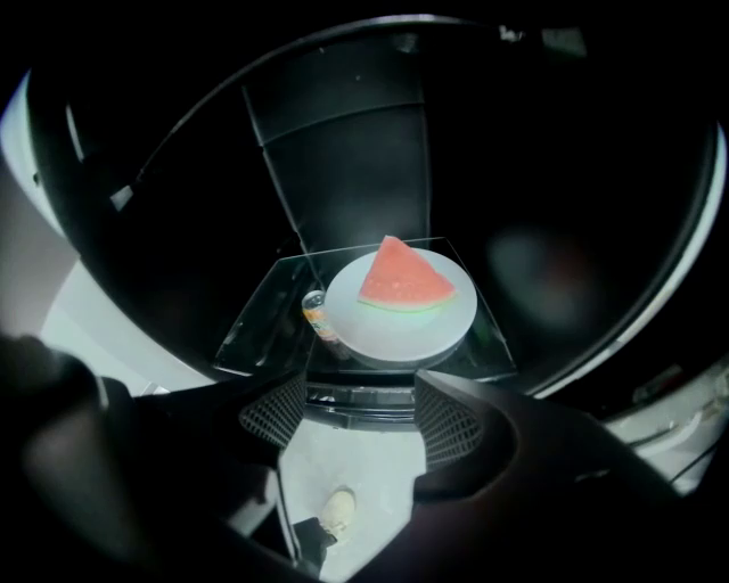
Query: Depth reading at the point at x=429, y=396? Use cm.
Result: 7.3 cm.
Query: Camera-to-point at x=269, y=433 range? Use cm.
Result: 5.6 cm.
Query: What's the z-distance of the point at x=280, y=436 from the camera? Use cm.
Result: 6.4 cm.
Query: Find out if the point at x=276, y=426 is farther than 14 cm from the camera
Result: No.
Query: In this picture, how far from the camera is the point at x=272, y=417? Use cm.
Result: 6.0 cm.
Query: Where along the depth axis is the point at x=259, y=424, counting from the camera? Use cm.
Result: 5.1 cm.
